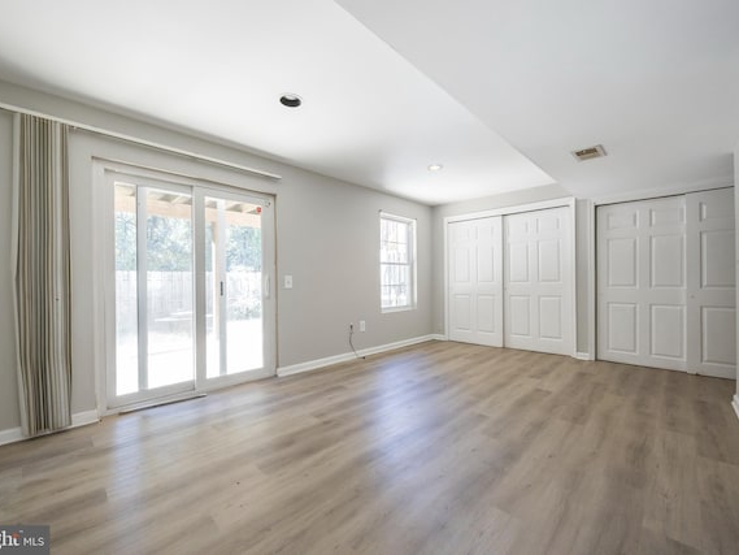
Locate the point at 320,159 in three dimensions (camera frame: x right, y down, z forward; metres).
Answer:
(-0.57, -1.37, 3.83)

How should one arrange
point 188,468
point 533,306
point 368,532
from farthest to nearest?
point 533,306, point 188,468, point 368,532

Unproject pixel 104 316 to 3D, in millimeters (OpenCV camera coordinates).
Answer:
(-2237, 329, 2821)

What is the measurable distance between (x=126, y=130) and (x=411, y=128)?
8.14ft

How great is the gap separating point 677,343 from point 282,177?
520 centimetres

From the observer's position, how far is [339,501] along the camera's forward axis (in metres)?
1.69

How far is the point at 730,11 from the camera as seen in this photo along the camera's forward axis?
1.42 metres

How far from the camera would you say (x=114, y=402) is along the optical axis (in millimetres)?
2867

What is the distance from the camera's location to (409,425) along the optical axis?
2.55 m

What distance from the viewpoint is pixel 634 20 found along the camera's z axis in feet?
4.84

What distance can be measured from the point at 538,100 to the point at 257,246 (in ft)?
9.96

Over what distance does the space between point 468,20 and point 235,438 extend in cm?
287

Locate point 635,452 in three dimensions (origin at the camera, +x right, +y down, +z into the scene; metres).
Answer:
(1.72, 1.13, 2.10)

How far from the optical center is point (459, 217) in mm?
5842

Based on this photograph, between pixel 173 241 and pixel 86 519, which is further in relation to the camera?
pixel 173 241

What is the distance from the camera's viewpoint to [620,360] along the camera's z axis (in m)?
4.32

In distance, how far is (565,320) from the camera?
4.71 metres

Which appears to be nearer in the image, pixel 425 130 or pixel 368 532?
pixel 368 532

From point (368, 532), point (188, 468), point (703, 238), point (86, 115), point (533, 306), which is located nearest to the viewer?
point (368, 532)

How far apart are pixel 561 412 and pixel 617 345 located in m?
2.35

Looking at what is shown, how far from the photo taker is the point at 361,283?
492cm

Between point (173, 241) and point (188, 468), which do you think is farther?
point (173, 241)

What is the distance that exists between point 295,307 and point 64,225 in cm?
223
